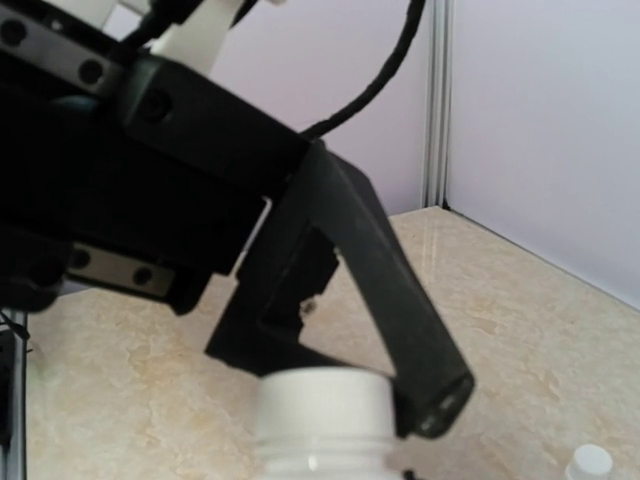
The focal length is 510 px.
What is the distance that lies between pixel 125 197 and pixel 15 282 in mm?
33

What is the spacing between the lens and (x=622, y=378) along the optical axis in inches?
18.95

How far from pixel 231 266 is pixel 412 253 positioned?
635 mm

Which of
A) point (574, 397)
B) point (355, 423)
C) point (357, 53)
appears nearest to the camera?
point (355, 423)

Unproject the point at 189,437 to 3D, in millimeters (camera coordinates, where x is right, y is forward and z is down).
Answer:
(-115, 441, 180)

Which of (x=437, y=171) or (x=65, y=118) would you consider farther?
(x=437, y=171)

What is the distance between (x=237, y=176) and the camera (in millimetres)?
130

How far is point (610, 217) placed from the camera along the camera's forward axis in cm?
64.2

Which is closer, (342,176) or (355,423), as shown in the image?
(355,423)

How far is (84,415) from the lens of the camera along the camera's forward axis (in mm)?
465

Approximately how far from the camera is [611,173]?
62.6cm

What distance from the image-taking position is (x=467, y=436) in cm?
43.2

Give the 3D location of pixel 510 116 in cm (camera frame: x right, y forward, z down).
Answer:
(31.2, 77.1, -19.7)

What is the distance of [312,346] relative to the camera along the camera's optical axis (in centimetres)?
56.4

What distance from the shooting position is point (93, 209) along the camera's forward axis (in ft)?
0.378

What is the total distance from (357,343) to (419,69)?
0.537 metres

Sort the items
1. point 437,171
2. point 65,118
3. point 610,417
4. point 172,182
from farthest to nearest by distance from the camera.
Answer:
point 437,171
point 610,417
point 172,182
point 65,118

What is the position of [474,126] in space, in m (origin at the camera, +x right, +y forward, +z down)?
(0.277, 0.852, -0.197)

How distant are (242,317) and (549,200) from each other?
71.2 centimetres

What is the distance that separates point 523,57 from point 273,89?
38.5cm

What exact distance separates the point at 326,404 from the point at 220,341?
7.0 cm

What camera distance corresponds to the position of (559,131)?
2.265 feet

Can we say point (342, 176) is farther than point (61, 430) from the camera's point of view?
No
